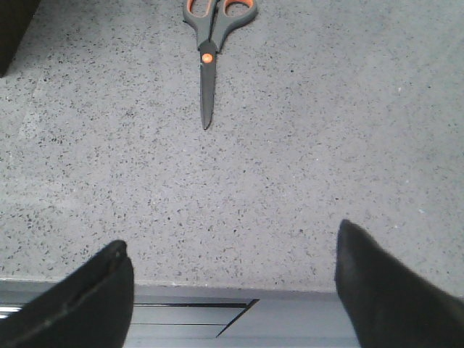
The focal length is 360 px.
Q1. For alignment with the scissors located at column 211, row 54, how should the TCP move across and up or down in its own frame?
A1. You'd move 0.024 m left and 0.049 m up.

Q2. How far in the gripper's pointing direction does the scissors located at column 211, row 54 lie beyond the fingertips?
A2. That'd be 0.275 m.

